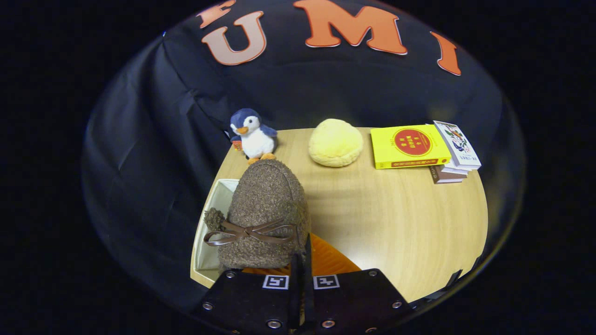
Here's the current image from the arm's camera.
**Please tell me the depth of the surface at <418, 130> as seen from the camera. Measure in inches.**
16.4in

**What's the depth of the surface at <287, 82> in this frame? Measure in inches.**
20.0in

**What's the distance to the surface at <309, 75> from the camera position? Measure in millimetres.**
463mm

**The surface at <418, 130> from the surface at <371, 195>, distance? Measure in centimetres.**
33.4cm

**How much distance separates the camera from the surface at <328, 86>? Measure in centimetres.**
49.1cm

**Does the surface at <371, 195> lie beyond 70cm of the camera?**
no

